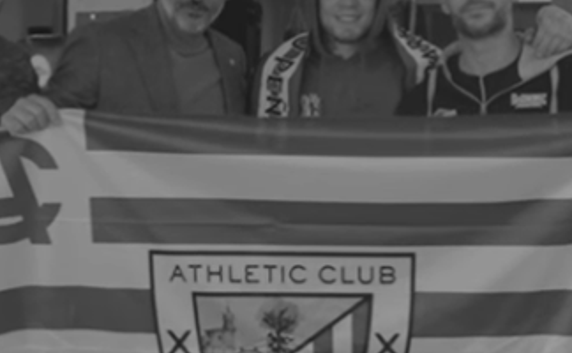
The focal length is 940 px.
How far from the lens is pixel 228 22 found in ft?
14.0

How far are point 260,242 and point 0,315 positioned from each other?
615mm

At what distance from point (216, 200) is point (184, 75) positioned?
436 mm

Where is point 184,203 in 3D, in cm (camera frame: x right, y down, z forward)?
(-23, 6, 214)

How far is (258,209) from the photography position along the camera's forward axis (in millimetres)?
2140

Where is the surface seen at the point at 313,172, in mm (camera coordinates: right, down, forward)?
(61, -10, 2141)

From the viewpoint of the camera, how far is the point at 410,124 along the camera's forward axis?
2.14 metres

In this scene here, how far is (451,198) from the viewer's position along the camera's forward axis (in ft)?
7.06

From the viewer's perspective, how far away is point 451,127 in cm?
214

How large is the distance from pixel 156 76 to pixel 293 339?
2.48 ft

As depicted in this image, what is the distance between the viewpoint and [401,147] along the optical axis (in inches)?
84.6

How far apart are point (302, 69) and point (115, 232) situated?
69 cm

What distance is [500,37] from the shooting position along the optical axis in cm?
236

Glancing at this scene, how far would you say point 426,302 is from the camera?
2.15m

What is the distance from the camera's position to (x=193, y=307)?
2127mm

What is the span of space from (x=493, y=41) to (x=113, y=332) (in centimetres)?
116

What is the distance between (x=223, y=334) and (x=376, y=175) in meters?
0.50

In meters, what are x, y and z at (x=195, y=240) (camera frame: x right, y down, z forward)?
(-0.21, 0.15, 2.14)
